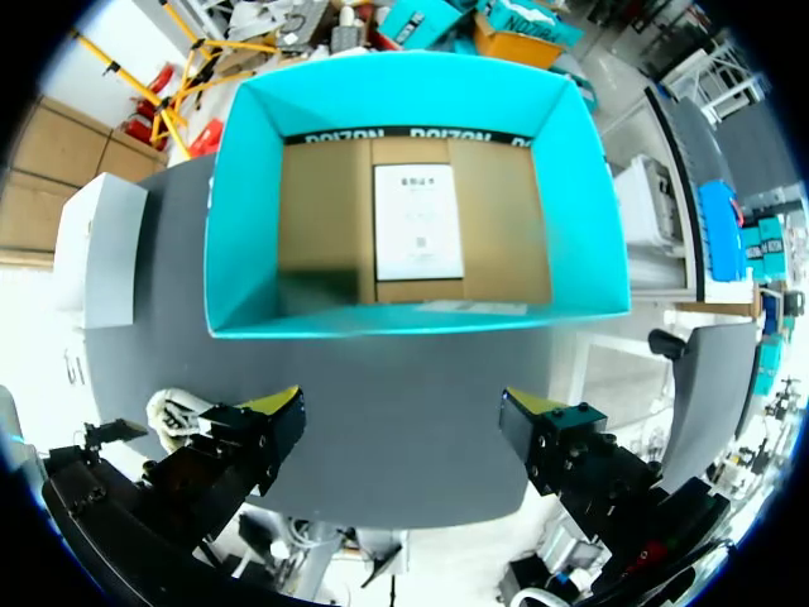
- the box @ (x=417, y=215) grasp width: 4.3 in
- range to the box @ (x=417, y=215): 13.5 in
